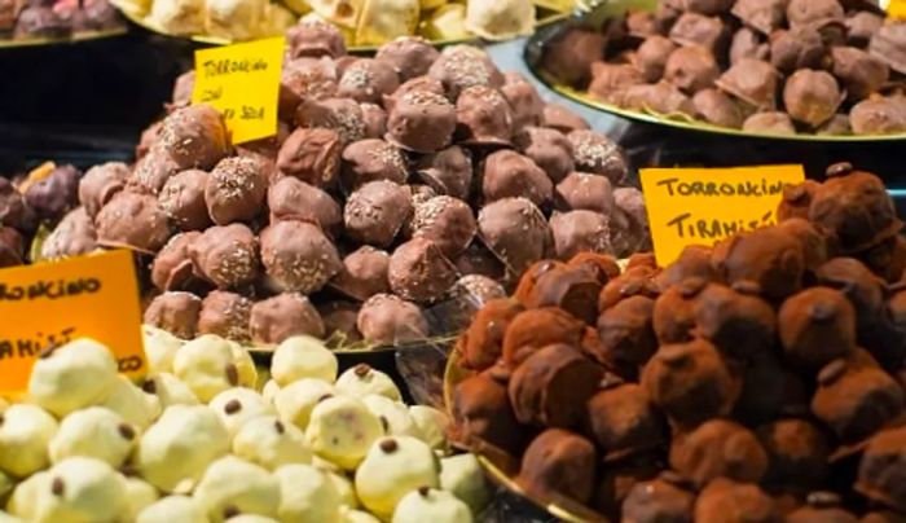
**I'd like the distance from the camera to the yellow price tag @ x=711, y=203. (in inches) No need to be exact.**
about 30 inches

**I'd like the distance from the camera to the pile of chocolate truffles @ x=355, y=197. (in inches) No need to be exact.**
about 34 inches

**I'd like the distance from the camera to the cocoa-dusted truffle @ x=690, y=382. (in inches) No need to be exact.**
about 25 inches

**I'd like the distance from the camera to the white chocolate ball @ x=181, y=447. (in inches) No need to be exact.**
about 26 inches

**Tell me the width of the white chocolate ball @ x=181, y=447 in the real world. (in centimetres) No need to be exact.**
about 3 centimetres

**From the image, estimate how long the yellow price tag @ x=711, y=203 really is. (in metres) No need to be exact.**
about 0.06 metres

